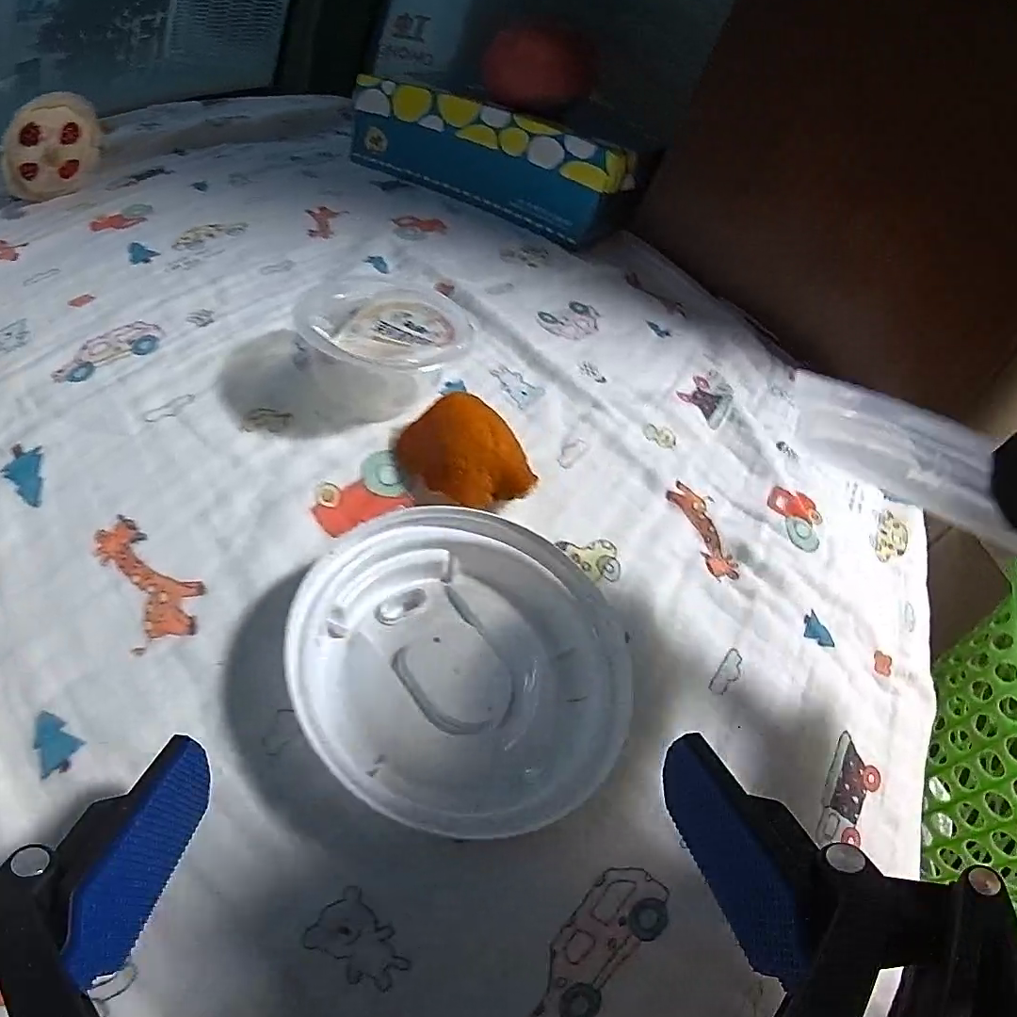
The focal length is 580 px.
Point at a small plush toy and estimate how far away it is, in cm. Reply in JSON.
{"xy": [457, 446], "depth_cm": 19.4}
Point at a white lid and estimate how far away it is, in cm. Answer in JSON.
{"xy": [457, 668], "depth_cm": 16.4}
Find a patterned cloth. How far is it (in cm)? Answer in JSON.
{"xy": [17, 480], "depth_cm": 16.6}
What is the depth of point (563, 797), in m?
0.14
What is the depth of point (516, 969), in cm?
12.3
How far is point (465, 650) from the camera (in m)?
0.17
